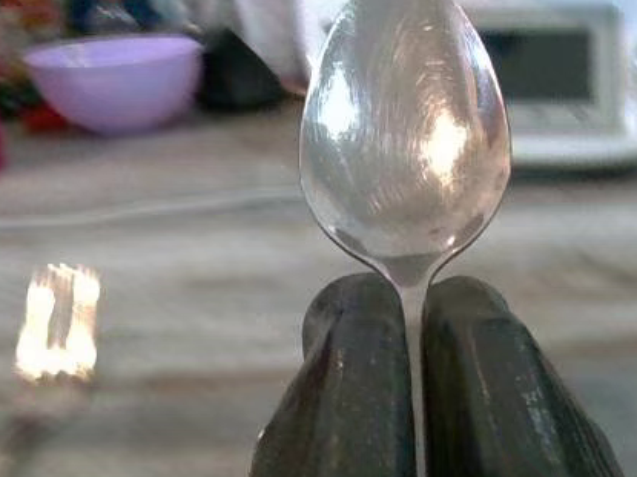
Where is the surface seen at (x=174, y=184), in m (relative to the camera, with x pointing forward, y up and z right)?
(0.415, 0.035, -0.094)

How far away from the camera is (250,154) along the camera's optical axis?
0.464m

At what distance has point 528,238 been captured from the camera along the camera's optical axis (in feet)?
1.021

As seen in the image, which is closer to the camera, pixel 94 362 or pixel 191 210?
pixel 94 362

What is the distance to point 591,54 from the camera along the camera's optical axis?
14.64 inches

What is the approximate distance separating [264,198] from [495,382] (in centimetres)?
32.4

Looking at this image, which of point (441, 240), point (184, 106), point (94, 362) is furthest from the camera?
point (184, 106)

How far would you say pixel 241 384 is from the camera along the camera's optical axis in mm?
217

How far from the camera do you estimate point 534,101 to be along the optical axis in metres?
0.371

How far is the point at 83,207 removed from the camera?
389 millimetres

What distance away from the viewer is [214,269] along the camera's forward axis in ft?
0.988

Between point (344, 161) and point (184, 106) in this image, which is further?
point (184, 106)

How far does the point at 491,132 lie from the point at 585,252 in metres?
0.201

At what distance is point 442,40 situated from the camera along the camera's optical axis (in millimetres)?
124

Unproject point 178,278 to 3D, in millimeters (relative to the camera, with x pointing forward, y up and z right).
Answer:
(295, -19, -65)

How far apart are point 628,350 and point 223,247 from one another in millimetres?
196

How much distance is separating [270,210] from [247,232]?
30mm

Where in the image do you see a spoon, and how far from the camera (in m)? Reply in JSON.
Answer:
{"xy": [404, 118], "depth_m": 0.121}
